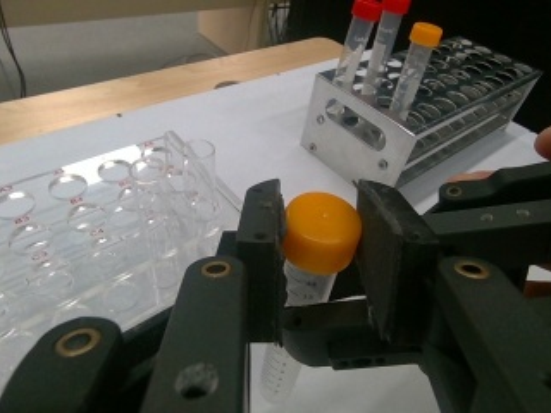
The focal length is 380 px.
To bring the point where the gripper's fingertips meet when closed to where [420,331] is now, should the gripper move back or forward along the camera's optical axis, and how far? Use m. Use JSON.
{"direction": "back", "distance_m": 0.030}

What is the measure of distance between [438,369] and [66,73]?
2.02 meters

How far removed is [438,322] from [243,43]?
2.04m

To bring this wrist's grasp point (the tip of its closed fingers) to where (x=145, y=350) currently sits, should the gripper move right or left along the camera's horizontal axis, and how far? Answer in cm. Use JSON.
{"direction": "left", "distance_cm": 3.5}

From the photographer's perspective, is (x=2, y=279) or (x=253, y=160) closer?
(x=2, y=279)

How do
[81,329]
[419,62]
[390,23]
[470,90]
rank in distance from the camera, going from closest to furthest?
[81,329], [419,62], [390,23], [470,90]

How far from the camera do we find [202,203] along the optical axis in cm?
19.1

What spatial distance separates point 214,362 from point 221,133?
0.32 metres

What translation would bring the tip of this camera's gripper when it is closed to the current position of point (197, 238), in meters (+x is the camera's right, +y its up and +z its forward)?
(-0.049, -0.013, 0.069)

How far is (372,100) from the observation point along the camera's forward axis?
289mm

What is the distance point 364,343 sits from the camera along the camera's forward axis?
0.352 feet

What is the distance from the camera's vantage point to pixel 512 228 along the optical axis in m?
0.12

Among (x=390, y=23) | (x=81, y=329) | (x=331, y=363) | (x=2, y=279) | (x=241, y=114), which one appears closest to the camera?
(x=81, y=329)

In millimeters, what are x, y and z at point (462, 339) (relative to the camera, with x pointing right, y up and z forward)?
(30, -22, 60)

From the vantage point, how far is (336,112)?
1.057ft

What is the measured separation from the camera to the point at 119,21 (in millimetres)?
2220

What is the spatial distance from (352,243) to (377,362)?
0.04 metres

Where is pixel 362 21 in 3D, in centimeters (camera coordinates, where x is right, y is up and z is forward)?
(6.5, 13.8, 27.6)

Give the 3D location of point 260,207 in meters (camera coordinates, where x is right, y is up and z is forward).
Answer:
(-0.004, 0.000, 0.091)

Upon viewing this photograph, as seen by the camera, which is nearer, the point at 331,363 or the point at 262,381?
the point at 331,363

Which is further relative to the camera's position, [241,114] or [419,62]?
[241,114]

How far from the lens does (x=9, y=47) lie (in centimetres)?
119.7

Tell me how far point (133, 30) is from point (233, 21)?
649mm

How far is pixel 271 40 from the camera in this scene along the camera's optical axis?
1879 mm

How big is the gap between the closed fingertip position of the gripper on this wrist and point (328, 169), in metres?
0.23

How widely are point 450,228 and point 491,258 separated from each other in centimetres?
1.8

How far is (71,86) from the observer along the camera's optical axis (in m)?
1.64
